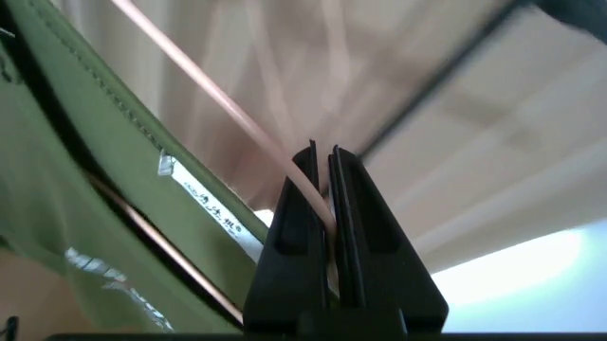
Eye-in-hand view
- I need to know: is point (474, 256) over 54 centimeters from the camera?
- Yes.
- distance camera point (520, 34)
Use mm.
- 527 millimeters.
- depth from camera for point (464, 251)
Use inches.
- 39.1 inches.
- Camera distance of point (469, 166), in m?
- 0.825 meters.
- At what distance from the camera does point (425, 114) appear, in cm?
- 69.4 centimeters.
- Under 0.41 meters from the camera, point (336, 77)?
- No.
